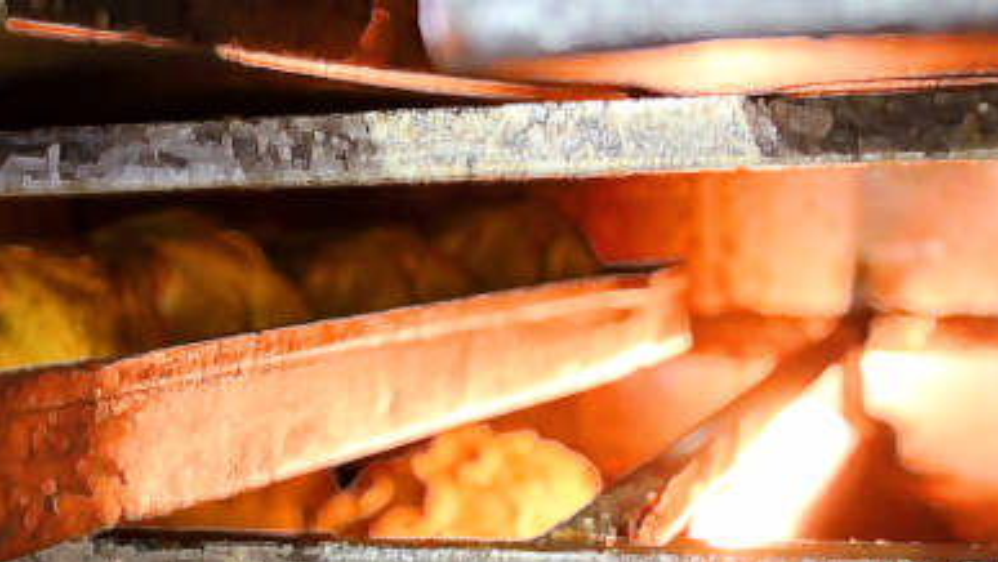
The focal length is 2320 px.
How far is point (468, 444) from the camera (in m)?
0.971
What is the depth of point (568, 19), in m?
0.647
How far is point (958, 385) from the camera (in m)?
1.080
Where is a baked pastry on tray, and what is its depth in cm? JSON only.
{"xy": [455, 511], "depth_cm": 94.8}
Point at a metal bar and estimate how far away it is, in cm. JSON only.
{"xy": [702, 452], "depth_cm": 78.9}
